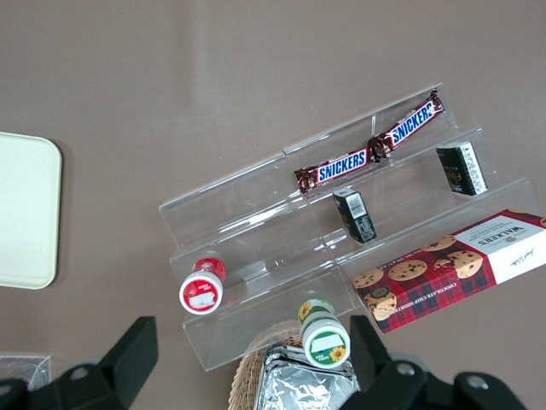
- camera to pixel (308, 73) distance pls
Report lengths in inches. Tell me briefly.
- Estimated at 21.9 in.
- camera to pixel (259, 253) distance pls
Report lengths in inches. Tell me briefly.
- Estimated at 23.1 in.
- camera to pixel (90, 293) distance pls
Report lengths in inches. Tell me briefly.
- Estimated at 22.8 in.
